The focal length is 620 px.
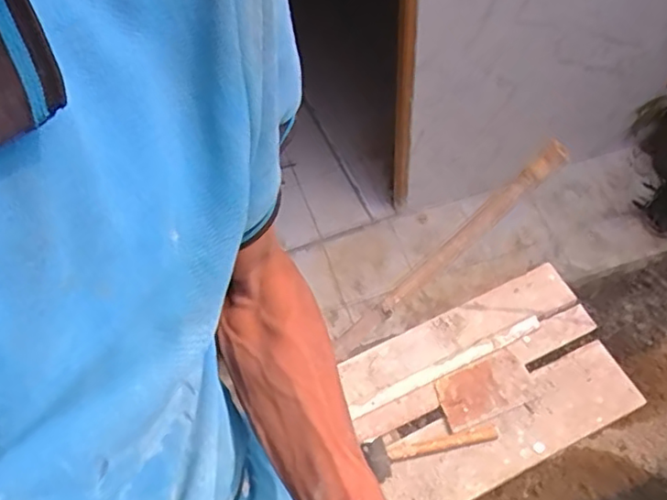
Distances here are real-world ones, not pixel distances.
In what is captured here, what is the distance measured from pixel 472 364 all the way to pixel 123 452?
125.9cm

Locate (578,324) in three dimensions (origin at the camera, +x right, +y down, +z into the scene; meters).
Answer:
(0.579, 0.177, 1.473)

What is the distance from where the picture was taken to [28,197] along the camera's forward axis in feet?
0.602

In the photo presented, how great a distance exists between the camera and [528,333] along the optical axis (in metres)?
1.485

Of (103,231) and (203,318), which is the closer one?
(103,231)

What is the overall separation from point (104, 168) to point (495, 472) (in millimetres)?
1298

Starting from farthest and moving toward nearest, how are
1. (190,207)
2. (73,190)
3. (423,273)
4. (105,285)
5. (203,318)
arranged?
(423,273) → (203,318) → (190,207) → (105,285) → (73,190)

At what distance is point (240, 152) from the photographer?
25.2 centimetres

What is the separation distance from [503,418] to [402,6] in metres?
1.823

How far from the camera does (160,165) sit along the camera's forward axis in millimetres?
233

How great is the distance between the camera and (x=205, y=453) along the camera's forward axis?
1.256 ft

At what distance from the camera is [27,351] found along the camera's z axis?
19.8 centimetres

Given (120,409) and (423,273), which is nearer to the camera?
(120,409)

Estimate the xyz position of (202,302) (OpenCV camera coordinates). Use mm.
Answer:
(-58, 23, 277)

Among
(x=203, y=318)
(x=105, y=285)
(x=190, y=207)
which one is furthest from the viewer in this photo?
(x=203, y=318)

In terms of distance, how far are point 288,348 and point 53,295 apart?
220 mm

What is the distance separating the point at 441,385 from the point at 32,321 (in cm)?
130.2

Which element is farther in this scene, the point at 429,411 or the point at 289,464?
the point at 429,411

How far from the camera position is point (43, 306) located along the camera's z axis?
19.9 centimetres

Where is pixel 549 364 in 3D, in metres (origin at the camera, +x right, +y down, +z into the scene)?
(0.500, 0.264, 1.444)

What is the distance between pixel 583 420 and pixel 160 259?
1.339 m

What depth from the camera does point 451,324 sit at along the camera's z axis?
149.4 centimetres

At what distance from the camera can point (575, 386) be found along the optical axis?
4.633 feet
